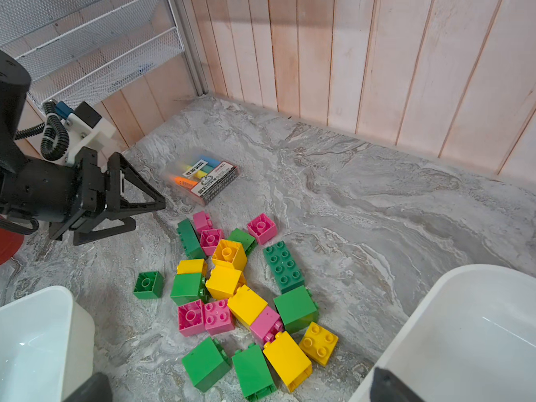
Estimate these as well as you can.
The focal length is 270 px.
<question>Suppose a pointer is wrongly resting on the bright green square brick at x=297, y=309 instead of the pink brick at x=191, y=311. To fix it, should it slide left or right in the picture? Format: JSON</question>
<answer>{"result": "left"}</answer>
<question>If a crop box centered on the pink brick at x=191, y=311 were slid until it was centered on the bright green square brick at x=297, y=309, would it slide right or left? Format: JSON</question>
<answer>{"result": "right"}</answer>
